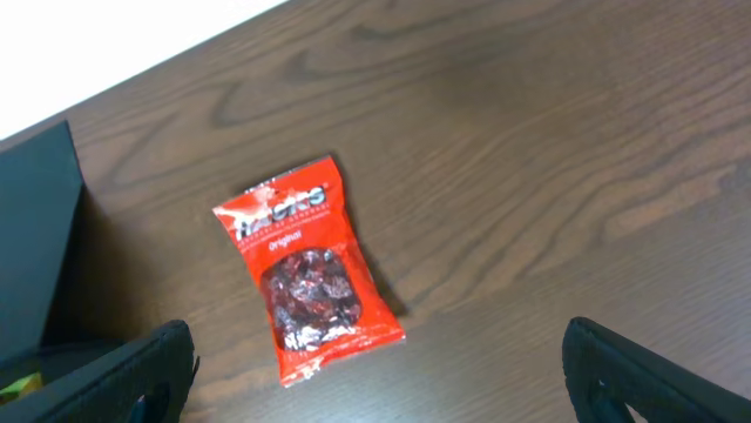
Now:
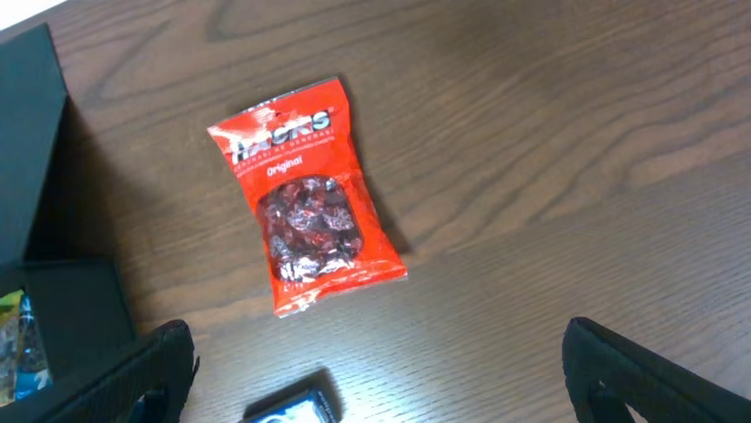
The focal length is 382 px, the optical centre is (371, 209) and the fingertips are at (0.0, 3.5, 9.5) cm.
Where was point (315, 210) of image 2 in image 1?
[315, 280]
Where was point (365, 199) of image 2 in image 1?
[361, 266]
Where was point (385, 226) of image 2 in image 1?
[381, 291]
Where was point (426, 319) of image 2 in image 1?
[427, 379]
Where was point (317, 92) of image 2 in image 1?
[312, 170]
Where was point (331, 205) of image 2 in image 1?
[330, 274]
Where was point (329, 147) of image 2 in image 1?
[325, 220]
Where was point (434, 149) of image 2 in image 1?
[423, 216]
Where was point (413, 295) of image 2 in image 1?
[413, 356]
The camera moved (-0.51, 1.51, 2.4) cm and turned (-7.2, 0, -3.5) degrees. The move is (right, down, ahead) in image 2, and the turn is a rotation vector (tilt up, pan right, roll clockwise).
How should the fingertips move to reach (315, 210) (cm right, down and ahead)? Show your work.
In image 1: (315, 280)
Lens distortion: small
Without the rotation = (315, 280) rotated by (7.2, 0, 3.5) degrees = (313, 228)
Shift in y = 228 - 210 = 18 px
Pixels from centre = 228 - 209 = 19 px
Depth = (focal length × move down - pixels from centre × move ahead) / shift = (382 × 1.51 - 19 × 2.4) / 18 = (576.82 - 45.6) / 18 = 531.22 / 18 = 29.5 cm
Right of the camera = (x - centre x) × depth / focal length = (315 - 371) × 29.5 / 382 = -4.3 cm
Down from the camera = (y - centre y) × depth / focal length = (210 - 209) × 29.5 / 382 = 0.1 cm
From the fingertips = (right, down, depth) - fingertips = (-4.3, 0.1, 29.5) - (0.0, 3.5, 9.5) = (-4.3, -3.4, 20.0) cm
Is that point where the fingertips would close? no
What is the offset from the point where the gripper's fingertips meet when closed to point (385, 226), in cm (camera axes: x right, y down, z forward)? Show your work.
In image 1: (381, 291)
Lens distortion: small
Without the rotation = (381, 291) rotated by (7.2, 0, 3.5) degrees = (377, 242)
Shift in y = 242 - 226 = 16 px
Pixels from centre = 242 - 209 = 33 px
Depth = (focal length × move down - pixels from centre × move ahead) / shift = (382 × 1.51 - 33 × 2.4) / 16 = (576.82 - 79.2) / 16 = 497.62 / 16 = 31.1 cm
Right of the camera = (x - centre x) × depth / focal length = (385 - 371) × 31.1 / 382 = 1.1 cm
Down from the camera = (y - centre y) × depth / focal length = (226 - 209) × 31.1 / 382 = 1.4 cm
From the fingertips = (right, down, depth) - fingertips = (1.1, 1.4, 31.1) - (0.0, 3.5, 9.5) = (1.1, -2.1, 21.6) cm
Is that point where the fingertips would close? no
